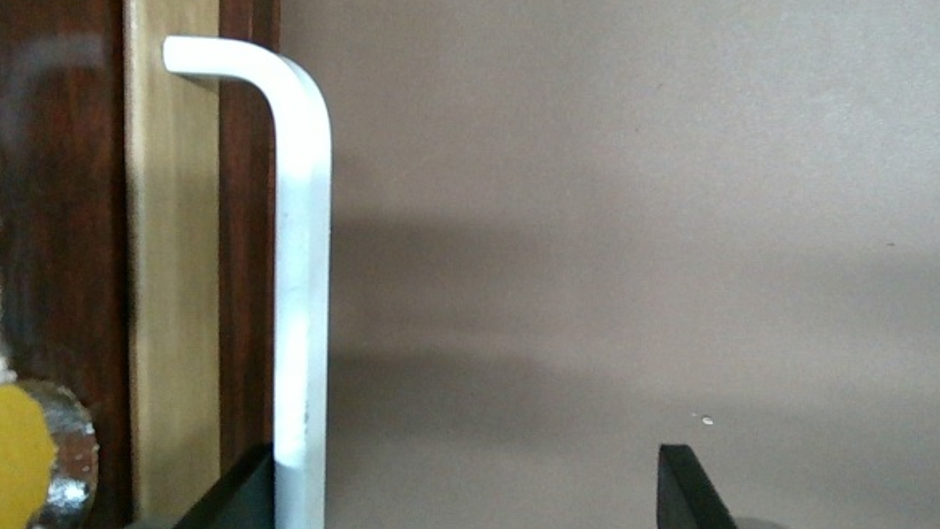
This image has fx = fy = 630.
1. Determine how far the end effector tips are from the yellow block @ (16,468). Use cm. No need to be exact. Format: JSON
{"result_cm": 10}
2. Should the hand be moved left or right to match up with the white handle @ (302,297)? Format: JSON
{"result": "left"}
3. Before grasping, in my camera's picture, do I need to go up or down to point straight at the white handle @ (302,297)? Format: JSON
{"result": "up"}
